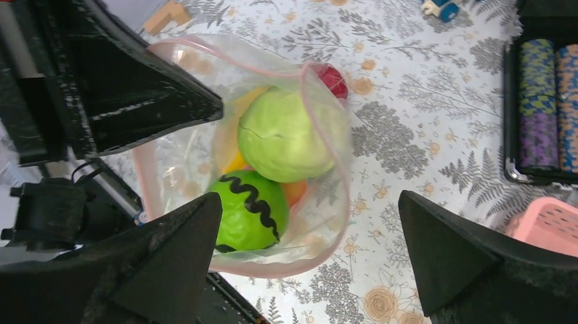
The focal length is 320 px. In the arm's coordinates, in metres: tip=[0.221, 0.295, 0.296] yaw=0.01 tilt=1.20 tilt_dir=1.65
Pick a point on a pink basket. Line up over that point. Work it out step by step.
Pink basket: at (555, 227)
Where the gripper would land: (353, 239)
Error right in the picture ≈ 0.233 m
Error up in the picture ≈ 0.008 m
Picture right, in the arm's axes = (cos(yaw), sin(yaw)) = (cos(0.01), sin(0.01)) = (1.000, 0.010)
Picture up, in the arm's axes = (-sin(yaw), cos(yaw)) = (-0.010, 1.000)
Move = error right · picture right + error up · picture up = 0.233 · (1.000, 0.010) + 0.008 · (-0.010, 1.000) = (0.233, 0.010) m
Target = tip + move = (0.221, 0.295) + (0.233, 0.010) = (0.454, 0.305) m
Length of the move = √(0.233² + 0.010²) = 0.233 m
Lined up before moving (within 0.02 m)? 0.233 ≥ 0.02, so no
